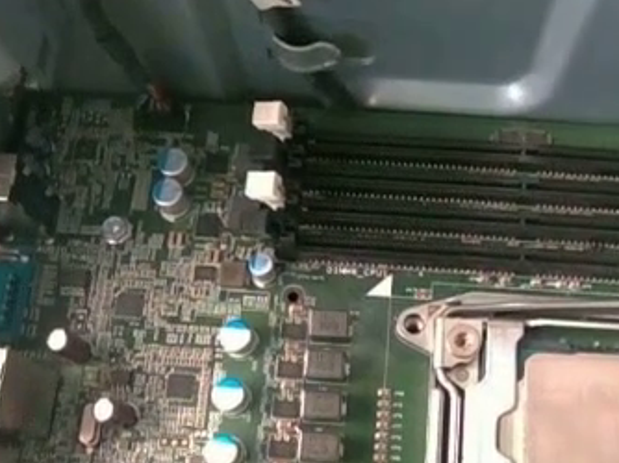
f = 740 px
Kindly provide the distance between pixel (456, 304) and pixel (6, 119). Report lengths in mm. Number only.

132

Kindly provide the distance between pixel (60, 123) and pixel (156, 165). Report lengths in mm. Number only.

36

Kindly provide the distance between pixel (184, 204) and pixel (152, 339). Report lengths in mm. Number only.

37

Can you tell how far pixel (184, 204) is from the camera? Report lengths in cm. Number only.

20.4

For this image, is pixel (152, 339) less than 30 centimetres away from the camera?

yes

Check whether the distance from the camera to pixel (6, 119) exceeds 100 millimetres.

yes

